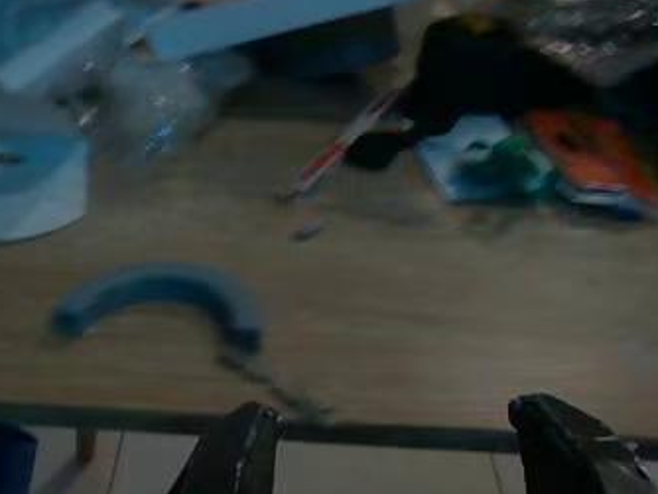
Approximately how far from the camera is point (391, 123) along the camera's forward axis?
423 mm

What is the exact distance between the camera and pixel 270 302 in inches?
11.41

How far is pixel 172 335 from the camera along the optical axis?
0.886 ft

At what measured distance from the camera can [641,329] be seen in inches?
11.33

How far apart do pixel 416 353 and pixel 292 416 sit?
51mm

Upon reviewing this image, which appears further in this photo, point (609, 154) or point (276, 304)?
point (609, 154)

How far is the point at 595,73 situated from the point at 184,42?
0.206 metres

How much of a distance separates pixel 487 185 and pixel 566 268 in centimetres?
6.7

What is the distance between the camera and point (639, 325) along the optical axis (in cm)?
28.9

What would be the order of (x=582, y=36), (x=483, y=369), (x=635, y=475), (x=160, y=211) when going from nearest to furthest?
(x=635, y=475)
(x=483, y=369)
(x=160, y=211)
(x=582, y=36)

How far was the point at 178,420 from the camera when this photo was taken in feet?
0.794

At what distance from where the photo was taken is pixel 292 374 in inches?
10.05

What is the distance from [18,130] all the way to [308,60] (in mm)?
170

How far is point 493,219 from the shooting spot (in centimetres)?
34.9

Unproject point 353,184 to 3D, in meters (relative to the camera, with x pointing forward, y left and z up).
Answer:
(0.371, -0.012, 0.028)

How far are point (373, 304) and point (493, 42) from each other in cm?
20.9

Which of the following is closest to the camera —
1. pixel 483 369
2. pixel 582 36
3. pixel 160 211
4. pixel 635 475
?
pixel 635 475

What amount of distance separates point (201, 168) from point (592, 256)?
0.575ft

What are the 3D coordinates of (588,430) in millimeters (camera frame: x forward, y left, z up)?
(101, -33, -23)

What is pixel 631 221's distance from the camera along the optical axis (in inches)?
13.99

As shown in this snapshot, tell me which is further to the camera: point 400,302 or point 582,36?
point 582,36

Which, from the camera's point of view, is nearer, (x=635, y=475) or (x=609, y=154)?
(x=635, y=475)

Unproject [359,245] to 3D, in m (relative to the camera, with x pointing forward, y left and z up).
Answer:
(0.326, -0.013, 0.000)
